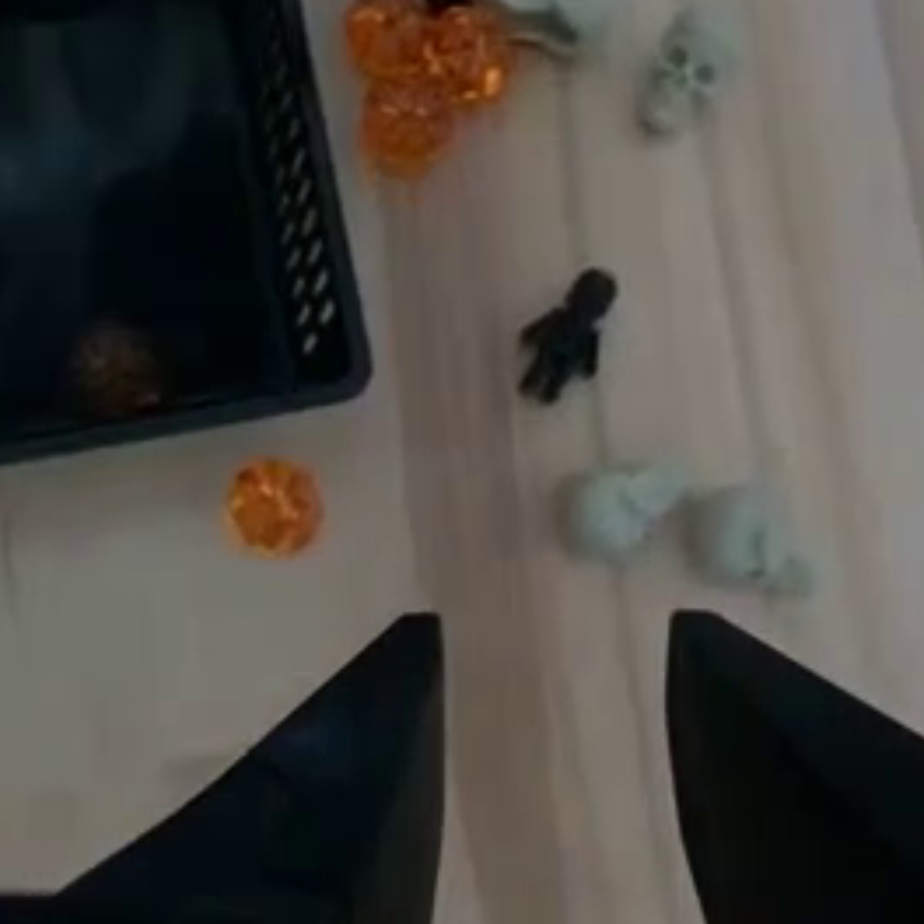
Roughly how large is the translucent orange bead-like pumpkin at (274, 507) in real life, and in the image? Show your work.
Physical size ≈ 2.2 cm
Edges: (274, 460), (274, 554)
Size in pixels = 554 - 460 = 94 px
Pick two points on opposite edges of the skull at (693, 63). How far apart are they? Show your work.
Physical size ≈ 3.2 cm
Edges: (651, 127), (723, 19)
Size in pixels = √((723 - 651)² + (127 - 19)²) = 130 px
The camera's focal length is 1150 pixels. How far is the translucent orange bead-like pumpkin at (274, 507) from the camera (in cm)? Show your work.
Distance from the camera = focal length × physical size / size in pixels = 1150 × 2.2 / 94 = 26.9 cm
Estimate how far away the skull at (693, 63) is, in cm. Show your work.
Distance from the camera = focal length × physical size / size in pixels = 1150 × 3.2 / 130 = 28.3 cm
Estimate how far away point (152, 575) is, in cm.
27.4
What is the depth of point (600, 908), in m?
0.275
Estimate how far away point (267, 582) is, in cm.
27.7
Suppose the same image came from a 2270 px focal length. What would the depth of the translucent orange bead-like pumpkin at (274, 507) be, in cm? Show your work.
Distance from the camera = focal length × physical size / size in pixels = 2270 × 2.2 / 94 = 53.1 cm
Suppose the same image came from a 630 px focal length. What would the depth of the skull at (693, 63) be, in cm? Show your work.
Distance from the camera = focal length × physical size / size in pixels = 630 × 3.2 / 130 = 15.5 cm
